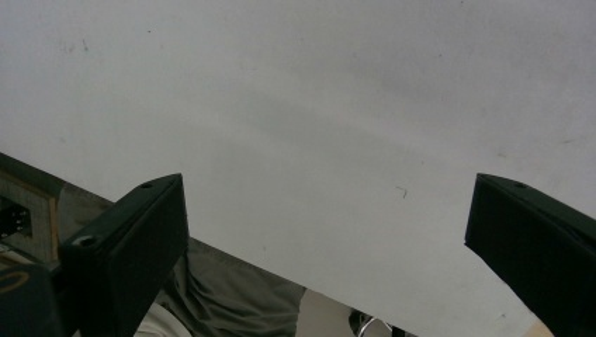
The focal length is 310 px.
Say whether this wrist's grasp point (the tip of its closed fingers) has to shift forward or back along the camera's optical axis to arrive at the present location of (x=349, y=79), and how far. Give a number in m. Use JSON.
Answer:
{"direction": "forward", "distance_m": 0.056}

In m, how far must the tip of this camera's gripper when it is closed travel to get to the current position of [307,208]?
0.10

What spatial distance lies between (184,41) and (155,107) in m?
0.05

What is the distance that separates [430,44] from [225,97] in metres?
0.12

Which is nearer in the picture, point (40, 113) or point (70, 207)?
point (40, 113)

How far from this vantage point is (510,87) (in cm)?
14.8

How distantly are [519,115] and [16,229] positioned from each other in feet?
6.36

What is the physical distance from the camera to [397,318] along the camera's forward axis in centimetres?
21.6

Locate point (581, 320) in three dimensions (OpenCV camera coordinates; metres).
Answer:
(0.058, 0.031, 0.062)

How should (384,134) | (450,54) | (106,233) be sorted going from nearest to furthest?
(106,233) → (450,54) → (384,134)

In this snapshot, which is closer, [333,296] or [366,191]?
[366,191]

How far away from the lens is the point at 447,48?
0.15 meters

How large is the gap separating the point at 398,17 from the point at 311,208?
122 mm

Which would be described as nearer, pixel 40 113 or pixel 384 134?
pixel 384 134

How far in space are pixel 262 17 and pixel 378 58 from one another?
6.9 cm

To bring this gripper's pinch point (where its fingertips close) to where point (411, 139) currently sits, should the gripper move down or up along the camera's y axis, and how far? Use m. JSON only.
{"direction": "up", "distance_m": 0.022}

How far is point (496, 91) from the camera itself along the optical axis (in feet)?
0.49

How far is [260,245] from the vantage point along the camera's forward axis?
0.749 feet

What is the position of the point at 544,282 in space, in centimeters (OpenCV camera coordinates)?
(5.7, 2.6, 7.0)

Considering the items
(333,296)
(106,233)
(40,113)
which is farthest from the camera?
(40,113)

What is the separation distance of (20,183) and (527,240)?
1828mm

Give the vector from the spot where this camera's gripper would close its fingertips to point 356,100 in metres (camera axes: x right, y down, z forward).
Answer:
(0.024, -0.045, 0.059)

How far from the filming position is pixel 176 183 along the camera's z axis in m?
0.09

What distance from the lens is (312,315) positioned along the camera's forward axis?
45.83 inches

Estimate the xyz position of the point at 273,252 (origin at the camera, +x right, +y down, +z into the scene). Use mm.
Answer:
(-18, 62, 227)

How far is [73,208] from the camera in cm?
40.6

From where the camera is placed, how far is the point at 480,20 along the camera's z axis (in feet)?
0.47
